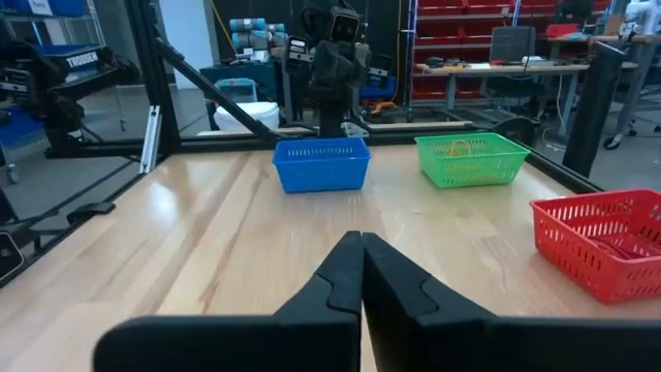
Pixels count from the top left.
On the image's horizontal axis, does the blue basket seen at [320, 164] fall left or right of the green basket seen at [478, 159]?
left

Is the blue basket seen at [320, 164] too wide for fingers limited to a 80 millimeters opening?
yep

